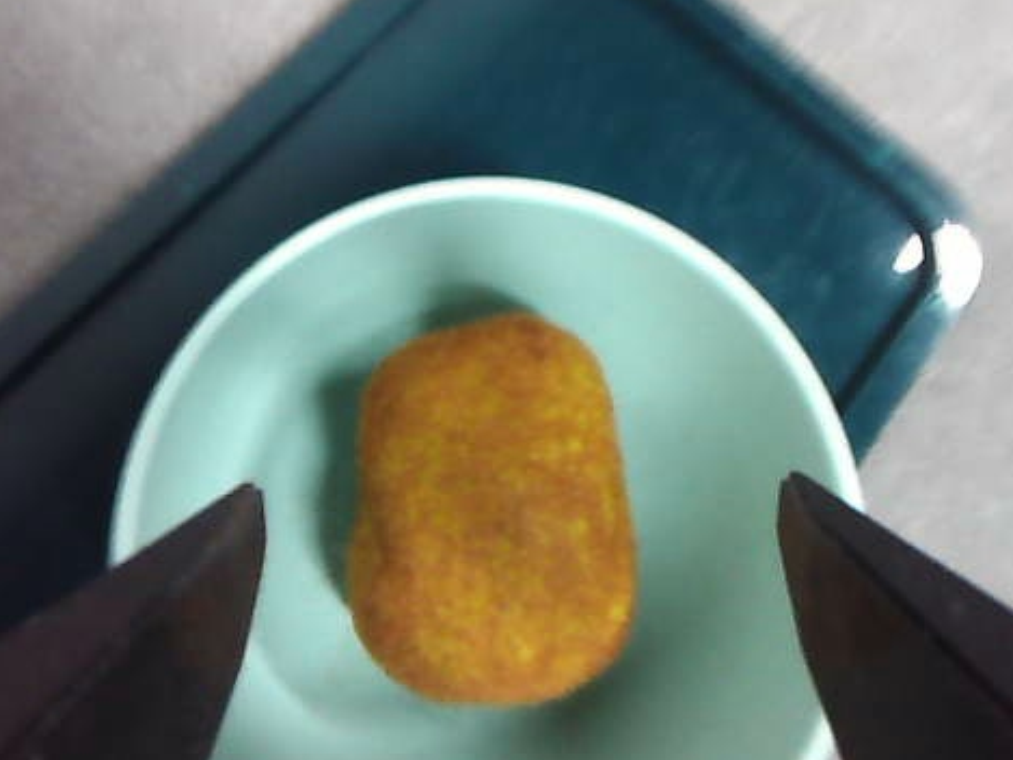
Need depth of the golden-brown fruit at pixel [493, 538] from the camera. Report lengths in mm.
approximately 168 millimeters
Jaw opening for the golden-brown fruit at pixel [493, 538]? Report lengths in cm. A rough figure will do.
approximately 5 centimeters
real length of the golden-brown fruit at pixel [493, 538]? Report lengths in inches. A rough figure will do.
approximately 3 inches
